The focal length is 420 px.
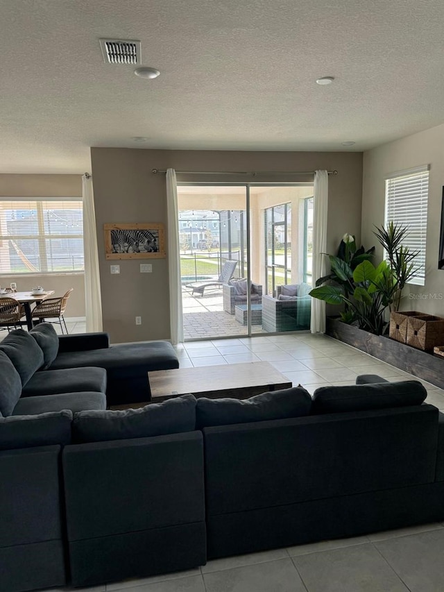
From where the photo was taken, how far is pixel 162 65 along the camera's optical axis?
2.98 m

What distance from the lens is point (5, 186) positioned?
25.1 feet

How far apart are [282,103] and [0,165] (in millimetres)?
5117

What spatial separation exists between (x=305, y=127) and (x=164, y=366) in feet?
10.3

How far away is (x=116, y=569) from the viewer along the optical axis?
6.04 ft

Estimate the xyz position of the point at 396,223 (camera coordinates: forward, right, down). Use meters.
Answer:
(5.70, 2.38, -0.98)

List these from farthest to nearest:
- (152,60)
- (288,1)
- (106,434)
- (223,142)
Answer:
(223,142) → (152,60) → (288,1) → (106,434)

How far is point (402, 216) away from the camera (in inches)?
219

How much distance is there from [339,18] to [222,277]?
433cm

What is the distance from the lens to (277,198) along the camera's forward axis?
21.1 ft

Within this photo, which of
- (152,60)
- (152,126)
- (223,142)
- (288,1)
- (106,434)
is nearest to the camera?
(106,434)

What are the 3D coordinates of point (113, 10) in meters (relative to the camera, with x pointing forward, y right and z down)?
(2.25, -0.58, -1.54)

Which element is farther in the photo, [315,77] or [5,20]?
[315,77]

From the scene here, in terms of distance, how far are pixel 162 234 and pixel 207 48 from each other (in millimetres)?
3437

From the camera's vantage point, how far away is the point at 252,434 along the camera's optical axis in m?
1.90

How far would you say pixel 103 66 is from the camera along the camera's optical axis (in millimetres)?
2979

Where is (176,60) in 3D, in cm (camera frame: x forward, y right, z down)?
(290, -32, -163)

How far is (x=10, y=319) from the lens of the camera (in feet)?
19.8

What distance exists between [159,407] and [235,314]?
478 centimetres

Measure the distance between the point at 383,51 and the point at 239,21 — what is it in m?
1.08

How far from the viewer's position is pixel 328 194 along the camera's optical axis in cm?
641

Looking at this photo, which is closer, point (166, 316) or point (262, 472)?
point (262, 472)
